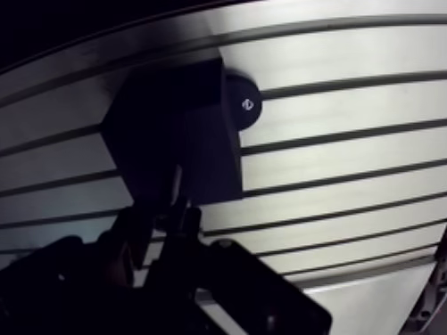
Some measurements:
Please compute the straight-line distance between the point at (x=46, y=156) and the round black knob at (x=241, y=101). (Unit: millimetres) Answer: 189
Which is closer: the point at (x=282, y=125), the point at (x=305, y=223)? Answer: point at (x=282, y=125)
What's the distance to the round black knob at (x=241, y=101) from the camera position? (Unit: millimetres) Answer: 245
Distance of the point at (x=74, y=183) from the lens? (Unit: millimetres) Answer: 314
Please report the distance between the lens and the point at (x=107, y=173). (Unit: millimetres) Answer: 310
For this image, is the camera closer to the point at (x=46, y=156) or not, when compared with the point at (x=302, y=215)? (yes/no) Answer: yes
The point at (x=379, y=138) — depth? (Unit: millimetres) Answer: 280
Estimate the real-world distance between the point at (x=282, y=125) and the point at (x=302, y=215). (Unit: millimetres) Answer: 111
